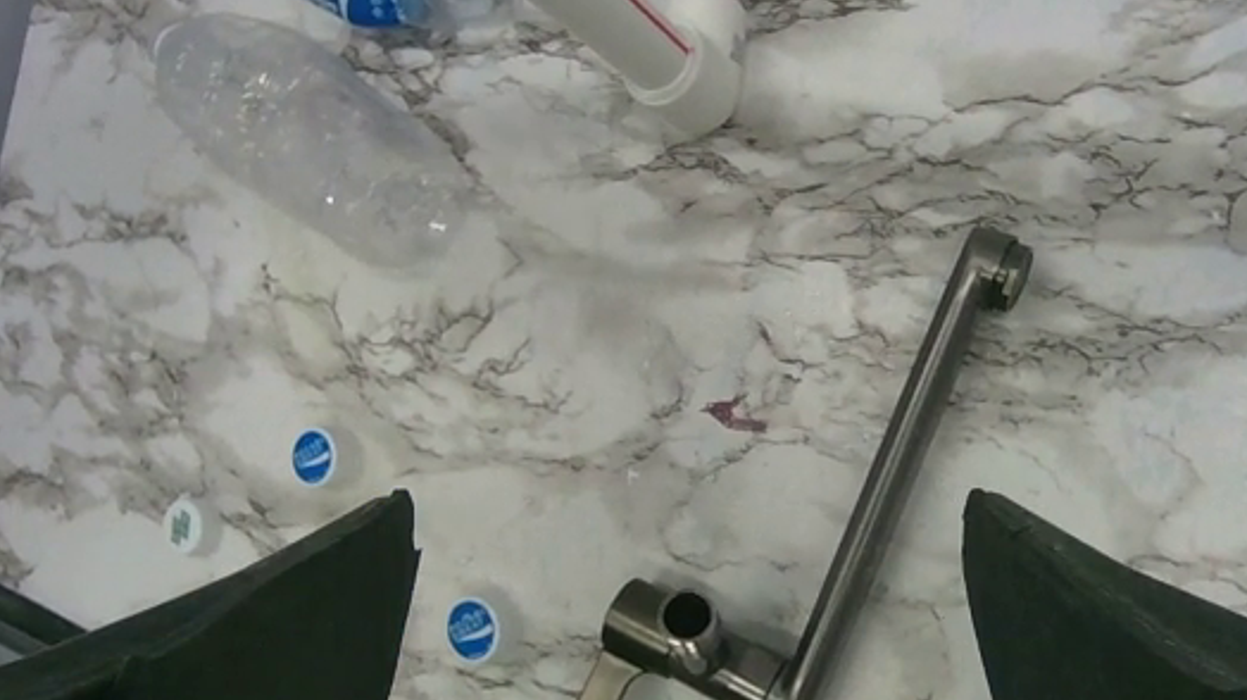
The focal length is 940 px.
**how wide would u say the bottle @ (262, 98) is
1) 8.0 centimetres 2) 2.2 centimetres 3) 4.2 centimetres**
1

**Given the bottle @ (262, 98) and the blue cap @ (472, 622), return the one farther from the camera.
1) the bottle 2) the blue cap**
1

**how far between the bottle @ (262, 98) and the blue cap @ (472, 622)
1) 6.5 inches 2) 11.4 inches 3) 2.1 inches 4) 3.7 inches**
2

